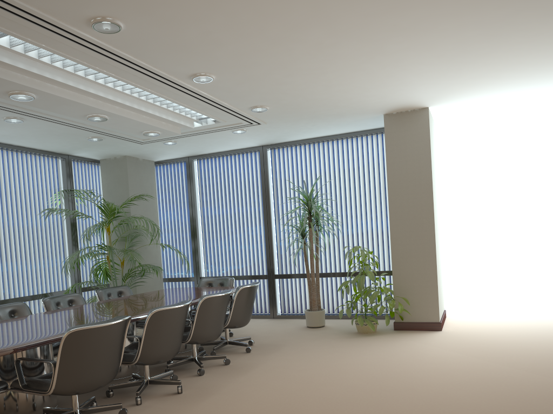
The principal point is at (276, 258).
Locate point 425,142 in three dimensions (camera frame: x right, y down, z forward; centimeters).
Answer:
(201, -156, 645)

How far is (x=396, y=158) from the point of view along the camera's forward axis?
6.60 m

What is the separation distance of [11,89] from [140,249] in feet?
15.2

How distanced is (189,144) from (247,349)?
3.70m

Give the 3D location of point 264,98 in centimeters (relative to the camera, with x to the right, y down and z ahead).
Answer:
(-14, -185, 555)

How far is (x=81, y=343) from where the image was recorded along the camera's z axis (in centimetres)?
347

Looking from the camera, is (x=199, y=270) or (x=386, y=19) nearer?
(x=386, y=19)

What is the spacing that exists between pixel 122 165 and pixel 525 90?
633 centimetres

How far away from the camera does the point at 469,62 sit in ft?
15.7

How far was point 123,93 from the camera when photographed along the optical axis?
504cm

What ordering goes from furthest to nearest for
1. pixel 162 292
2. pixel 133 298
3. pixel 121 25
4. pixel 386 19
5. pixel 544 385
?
pixel 162 292 → pixel 133 298 → pixel 544 385 → pixel 386 19 → pixel 121 25

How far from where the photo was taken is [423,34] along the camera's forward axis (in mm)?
4011

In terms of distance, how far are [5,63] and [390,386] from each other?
424cm

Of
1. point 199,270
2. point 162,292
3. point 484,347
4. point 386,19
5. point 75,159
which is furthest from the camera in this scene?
point 199,270

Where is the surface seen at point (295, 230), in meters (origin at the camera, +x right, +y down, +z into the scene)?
(0.29, -0.42, 7.46)

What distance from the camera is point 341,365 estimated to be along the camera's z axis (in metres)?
5.09

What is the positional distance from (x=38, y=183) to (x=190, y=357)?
4279 mm

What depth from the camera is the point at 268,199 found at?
8305 millimetres

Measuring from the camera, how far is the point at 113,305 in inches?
218

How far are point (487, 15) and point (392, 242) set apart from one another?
11.2 feet

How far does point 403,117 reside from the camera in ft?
21.4
